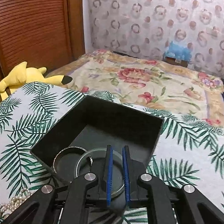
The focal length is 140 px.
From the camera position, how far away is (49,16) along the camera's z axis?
866mm

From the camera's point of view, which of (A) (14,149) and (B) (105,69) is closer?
(A) (14,149)

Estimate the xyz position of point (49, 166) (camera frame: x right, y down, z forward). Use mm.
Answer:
(-94, 79, 179)

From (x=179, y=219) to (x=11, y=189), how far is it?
23.1cm

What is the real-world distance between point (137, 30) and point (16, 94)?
6.145 ft

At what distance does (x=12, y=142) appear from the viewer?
0.724ft

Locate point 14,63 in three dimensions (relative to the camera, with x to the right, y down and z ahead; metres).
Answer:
(-0.700, -0.350, 0.767)

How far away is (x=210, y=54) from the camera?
4.567 ft

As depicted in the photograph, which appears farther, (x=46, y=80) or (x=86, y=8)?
(x=86, y=8)

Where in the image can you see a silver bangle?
[63, 153]

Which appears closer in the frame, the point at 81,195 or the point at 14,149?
the point at 81,195

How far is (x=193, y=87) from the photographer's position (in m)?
0.91

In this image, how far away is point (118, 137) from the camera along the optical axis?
224 millimetres

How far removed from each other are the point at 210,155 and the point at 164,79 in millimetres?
908

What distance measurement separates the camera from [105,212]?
0.14 metres

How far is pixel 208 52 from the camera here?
4.567 feet

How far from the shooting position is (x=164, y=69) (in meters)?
1.12

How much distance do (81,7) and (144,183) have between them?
2417 millimetres

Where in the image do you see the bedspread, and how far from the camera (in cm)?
(147,81), 96.7 cm
